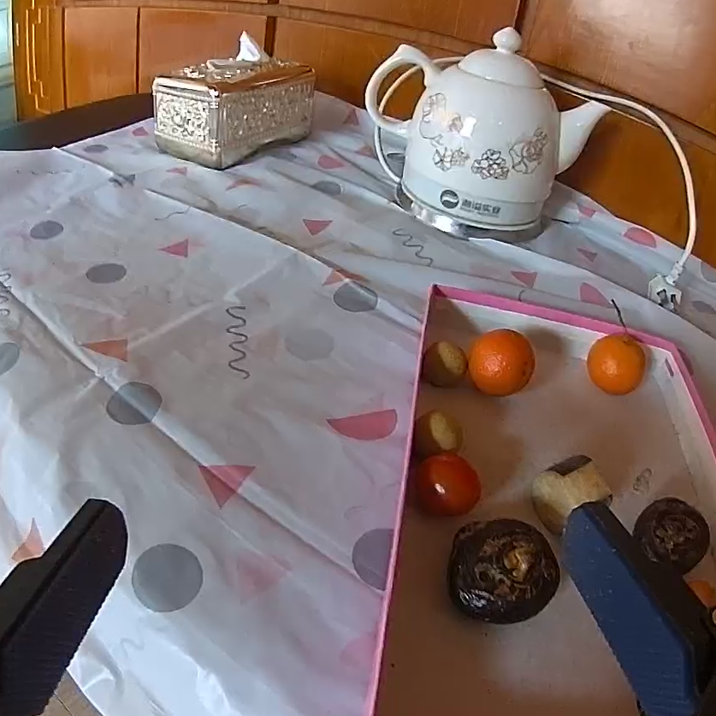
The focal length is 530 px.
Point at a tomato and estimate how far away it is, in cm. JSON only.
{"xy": [445, 480], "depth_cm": 21.9}
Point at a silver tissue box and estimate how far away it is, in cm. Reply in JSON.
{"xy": [217, 109], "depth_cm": 48.5}
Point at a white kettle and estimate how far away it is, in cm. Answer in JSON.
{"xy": [488, 140], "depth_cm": 41.1}
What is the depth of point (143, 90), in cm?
91.5
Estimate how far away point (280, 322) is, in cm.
33.1
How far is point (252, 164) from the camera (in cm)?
53.7
